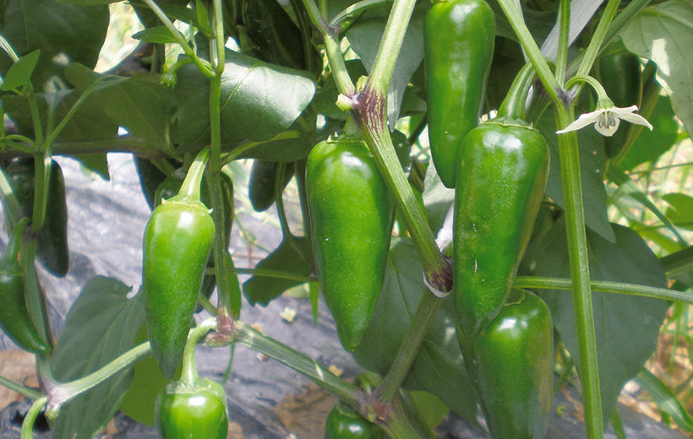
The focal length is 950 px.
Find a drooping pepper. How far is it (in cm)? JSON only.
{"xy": [496, 208], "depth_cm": 32.8}
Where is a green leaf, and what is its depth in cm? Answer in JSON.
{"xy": [609, 309], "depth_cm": 42.1}
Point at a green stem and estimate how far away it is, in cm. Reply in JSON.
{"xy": [297, 362], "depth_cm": 41.3}
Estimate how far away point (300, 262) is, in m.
0.548
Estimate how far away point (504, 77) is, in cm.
45.6
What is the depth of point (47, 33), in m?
0.480
